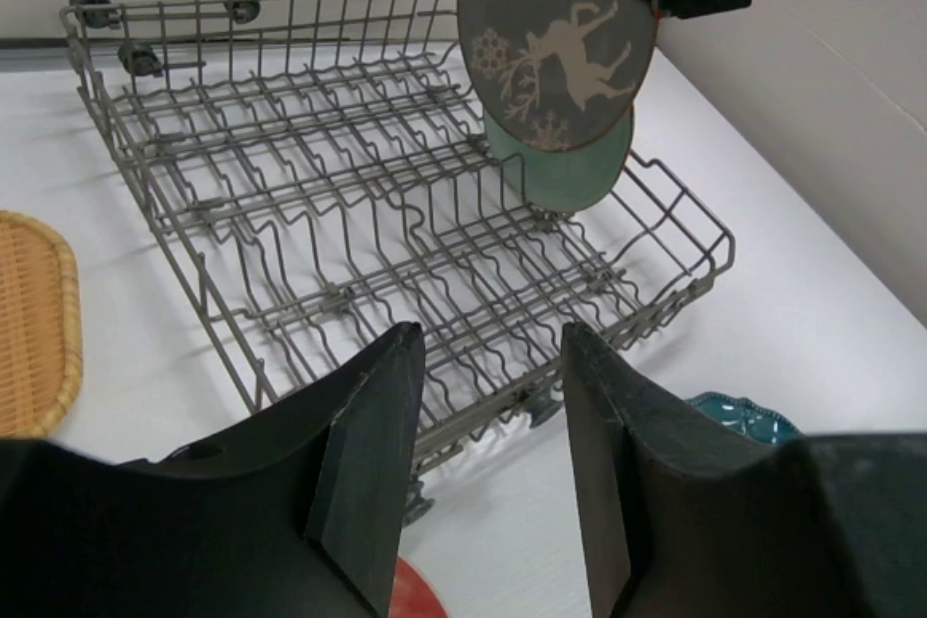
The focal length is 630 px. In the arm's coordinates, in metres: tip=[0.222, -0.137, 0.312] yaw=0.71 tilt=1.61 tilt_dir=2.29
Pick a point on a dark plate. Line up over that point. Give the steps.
Dark plate: pixel (558, 43)
Spot straight below the gripper: (346, 615)
Offset right in the picture ≈ 0.079 m
Offset up in the picture ≈ 0.358 m
Picture right, in the arm's axes = (cos(yaw), sin(yaw)) = (cos(0.71), sin(0.71)) = (0.758, 0.652)
Picture up, in the arm's axes = (-sin(yaw), cos(yaw)) = (-0.652, 0.758)
Move = offset right × picture right + offset up × picture up = 0.079 × (0.758, 0.652) + 0.358 × (-0.652, 0.758) = (-0.174, 0.323) m
New position = tip + move = (0.222, -0.137) + (-0.174, 0.323) = (0.048, 0.186) m
Distance to move = √((-0.174)² + 0.323²) = 0.367 m
Lined up already (within 0.02 m)? 0.367 ≥ 0.02, so no
